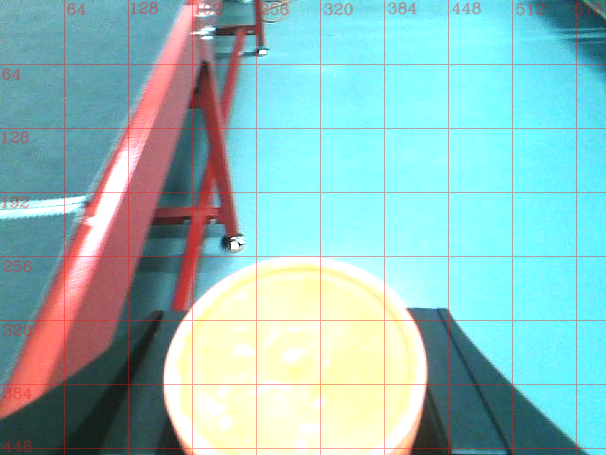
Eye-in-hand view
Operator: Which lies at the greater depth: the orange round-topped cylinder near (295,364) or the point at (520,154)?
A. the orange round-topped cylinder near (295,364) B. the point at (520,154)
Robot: B.
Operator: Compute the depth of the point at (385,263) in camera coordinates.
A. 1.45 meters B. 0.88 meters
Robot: A.
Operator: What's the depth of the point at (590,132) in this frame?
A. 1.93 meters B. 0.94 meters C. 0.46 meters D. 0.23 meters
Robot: A.
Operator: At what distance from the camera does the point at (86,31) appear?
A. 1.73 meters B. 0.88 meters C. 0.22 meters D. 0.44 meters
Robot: B.
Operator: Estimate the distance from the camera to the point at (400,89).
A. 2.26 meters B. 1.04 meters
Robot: A.
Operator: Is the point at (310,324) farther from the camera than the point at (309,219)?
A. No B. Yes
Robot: A.
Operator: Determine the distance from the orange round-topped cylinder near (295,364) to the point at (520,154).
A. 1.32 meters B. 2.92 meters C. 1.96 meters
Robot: C.
